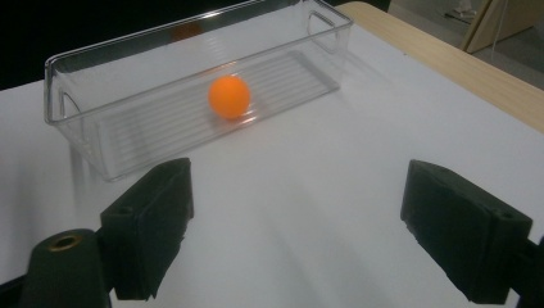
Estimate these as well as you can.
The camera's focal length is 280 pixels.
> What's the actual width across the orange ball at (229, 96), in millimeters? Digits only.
36
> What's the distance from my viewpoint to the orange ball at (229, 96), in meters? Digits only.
0.242
